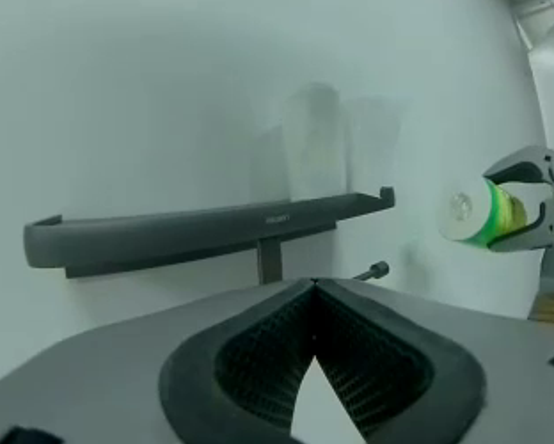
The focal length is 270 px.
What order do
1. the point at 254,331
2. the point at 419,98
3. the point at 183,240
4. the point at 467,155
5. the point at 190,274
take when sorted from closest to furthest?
the point at 254,331 → the point at 183,240 → the point at 190,274 → the point at 419,98 → the point at 467,155

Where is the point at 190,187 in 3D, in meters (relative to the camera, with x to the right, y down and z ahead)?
(-0.078, -0.029, 0.240)

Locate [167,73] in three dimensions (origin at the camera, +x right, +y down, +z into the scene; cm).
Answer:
(-10.5, -13.0, 21.4)

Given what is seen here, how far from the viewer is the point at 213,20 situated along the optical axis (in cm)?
22.6

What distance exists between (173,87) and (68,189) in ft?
0.407

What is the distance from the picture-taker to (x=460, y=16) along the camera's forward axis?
59.6 cm

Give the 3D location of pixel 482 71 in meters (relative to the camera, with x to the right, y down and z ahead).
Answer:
(0.731, -0.498, 0.679)

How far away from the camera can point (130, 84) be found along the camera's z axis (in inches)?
7.87

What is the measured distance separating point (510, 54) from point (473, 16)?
0.791 m

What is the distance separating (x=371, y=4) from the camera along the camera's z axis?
1.148ft

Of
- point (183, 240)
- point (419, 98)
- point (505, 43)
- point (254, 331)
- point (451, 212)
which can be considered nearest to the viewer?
point (254, 331)

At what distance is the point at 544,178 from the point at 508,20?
7.907 ft

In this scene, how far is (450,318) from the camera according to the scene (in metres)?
0.072

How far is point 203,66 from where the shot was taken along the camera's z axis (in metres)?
0.229

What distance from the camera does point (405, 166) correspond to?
0.413m

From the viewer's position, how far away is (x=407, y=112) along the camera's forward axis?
0.412 metres

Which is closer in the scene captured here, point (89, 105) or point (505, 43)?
point (89, 105)

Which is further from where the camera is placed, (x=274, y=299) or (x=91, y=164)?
(x=91, y=164)

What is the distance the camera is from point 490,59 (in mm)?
765

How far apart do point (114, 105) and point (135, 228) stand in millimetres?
132

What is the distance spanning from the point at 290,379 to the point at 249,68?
272 millimetres

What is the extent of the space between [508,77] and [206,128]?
5.200 feet

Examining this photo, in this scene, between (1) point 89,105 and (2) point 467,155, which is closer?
(1) point 89,105
